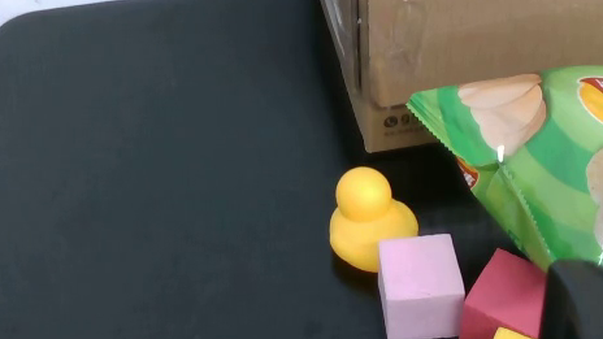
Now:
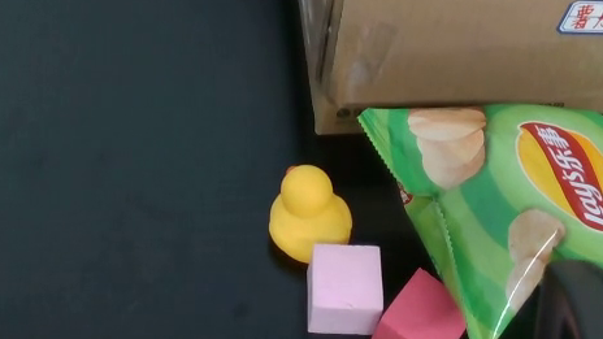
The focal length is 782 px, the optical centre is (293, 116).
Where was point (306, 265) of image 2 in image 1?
[375, 273]
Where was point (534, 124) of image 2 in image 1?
[594, 78]
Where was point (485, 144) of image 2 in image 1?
[544, 98]
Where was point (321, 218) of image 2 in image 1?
[384, 220]
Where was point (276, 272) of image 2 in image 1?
[343, 288]
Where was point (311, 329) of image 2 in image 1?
[391, 337]
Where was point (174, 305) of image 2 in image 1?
[240, 331]
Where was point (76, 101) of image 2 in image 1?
[120, 158]
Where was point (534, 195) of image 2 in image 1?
out of view
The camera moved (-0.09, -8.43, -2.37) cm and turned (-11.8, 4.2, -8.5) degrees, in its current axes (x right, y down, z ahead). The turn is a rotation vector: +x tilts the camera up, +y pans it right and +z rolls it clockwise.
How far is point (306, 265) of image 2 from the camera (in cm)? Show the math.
Same point in image 1: (375, 273)
Lens distortion: small
Without the rotation = (375, 273) rotated by (11.8, -4.2, 8.5) degrees = (305, 116)
Disparity in y = 116 - 265 = -149 px
Pixels from centre = 116 - 116 = 0 px
Depth = (focal length * move down - pixels from centre * move ahead) / disparity = (782 * (-8.43) - 0 * (-2.37)) / (-149) = (-6592.26 - 0) / (-149) = -6592.26 / (-149) = 44.2 cm
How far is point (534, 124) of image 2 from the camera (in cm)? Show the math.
Same point in image 1: (594, 78)
Lens distortion: small
Without the rotation = (594, 78) rotated by (11.8, -4.2, 8.5) degrees = (551, -42)
Disparity in y = -42 - 124 = -166 px
Pixels from centre = -42 - 116 = -158 px
Depth = (focal length * move down - pixels from centre * move ahead) / disparity = (782 * (-8.43) - (-158) * (-2.37)) / (-166) = (-6592.26 - 374.46) / (-166) = -6966.72 / (-166) = 42.0 cm
